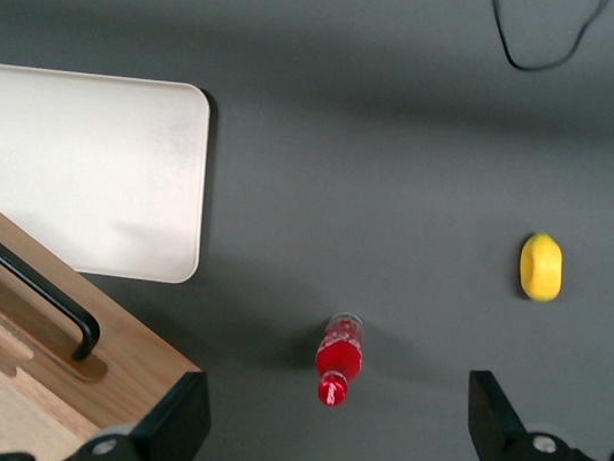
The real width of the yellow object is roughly 5.0 centimeters.
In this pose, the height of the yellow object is 5.1 centimeters.
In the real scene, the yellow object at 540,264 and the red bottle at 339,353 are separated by 27.1 centimeters, point to point.
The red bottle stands 18.8 centimeters high.
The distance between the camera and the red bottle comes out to 48.6 centimeters.
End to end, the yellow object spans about 8.5 centimeters.
